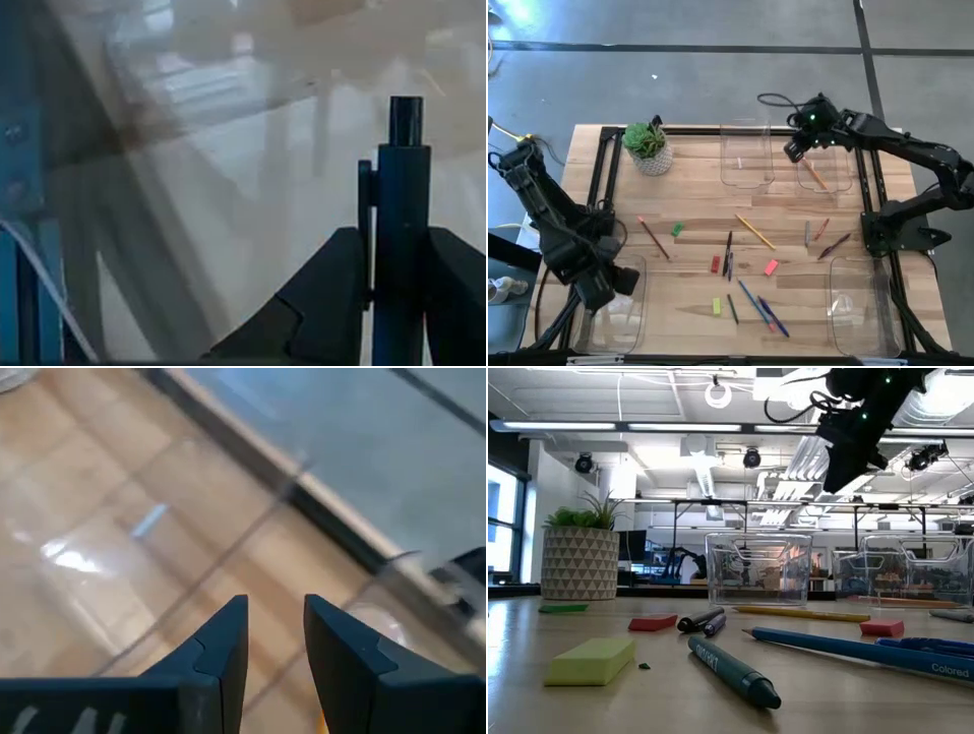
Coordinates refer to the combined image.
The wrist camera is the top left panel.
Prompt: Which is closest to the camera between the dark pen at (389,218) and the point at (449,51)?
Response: The dark pen at (389,218).

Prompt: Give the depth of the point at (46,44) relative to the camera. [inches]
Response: Roughly 8.7in from the viewpoint.

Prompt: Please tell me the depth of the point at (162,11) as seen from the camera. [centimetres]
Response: The depth is 21.0cm.

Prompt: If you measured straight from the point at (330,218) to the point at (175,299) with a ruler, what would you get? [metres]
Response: Around 0.082m, point to point.

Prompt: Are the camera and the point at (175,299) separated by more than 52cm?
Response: no

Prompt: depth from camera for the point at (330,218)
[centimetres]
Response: Estimated at 24.0cm.

